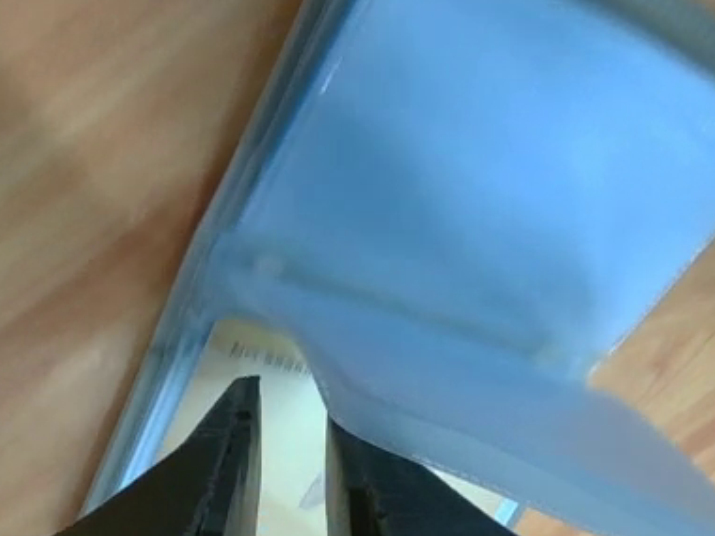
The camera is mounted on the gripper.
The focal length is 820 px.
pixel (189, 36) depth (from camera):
13.7cm
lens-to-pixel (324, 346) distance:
14.9cm
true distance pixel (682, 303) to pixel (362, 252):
9.5cm
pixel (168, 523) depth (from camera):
8.0cm
